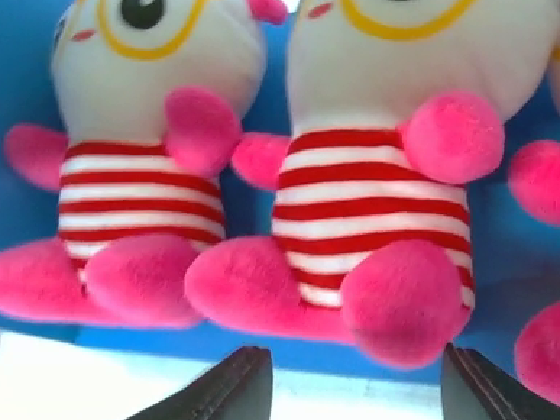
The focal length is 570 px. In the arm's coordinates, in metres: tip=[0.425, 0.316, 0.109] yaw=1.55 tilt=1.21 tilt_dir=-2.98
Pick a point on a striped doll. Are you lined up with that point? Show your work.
Striped doll: at (423, 36)
Spot straight below the gripper: (368, 360)
Error right in the image: about 0.021 m
Error up in the image: about 0.099 m
Image right, in the arm's axes = (cos(yaw), sin(yaw)) = (cos(1.55), sin(1.55)) = (0.021, 1.000)
Image up, in the arm's axes = (-sin(yaw), cos(yaw)) = (-1.000, 0.021)
Move = error right * image right + error up * image up = 0.021 * (0.021, 1.000) + 0.099 * (-1.000, 0.021) = (-0.099, 0.023) m
Goal = tip + move = (0.425, 0.316) + (-0.099, 0.023) = (0.326, 0.339) m
Length of the move = sqrt((-0.099)^2 + 0.023^2) = 0.102 m
Lined up (within 0.02 m)? 0.102 >= 0.02, so no
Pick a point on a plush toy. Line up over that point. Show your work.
Plush toy: at (159, 57)
Spot straight below the gripper: (368, 360)
Error right in the image: about -0.096 m
Error up in the image: about 0.133 m
Image right, in the arm's axes = (cos(yaw), sin(yaw)) = (cos(1.55), sin(1.55)) = (0.021, 1.000)
Image up, in the arm's axes = (-sin(yaw), cos(yaw)) = (-1.000, 0.021)
Move = error right * image right + error up * image up = -0.096 * (0.021, 1.000) + 0.133 * (-1.000, 0.021) = (-0.135, -0.093) m
Goal = tip + move = (0.425, 0.316) + (-0.135, -0.093) = (0.290, 0.223) m
Length of the move = sqrt((-0.135)^2 + (-0.093)^2) = 0.164 m
Lined up before the move (within 0.02 m)? 0.164 >= 0.02, so no
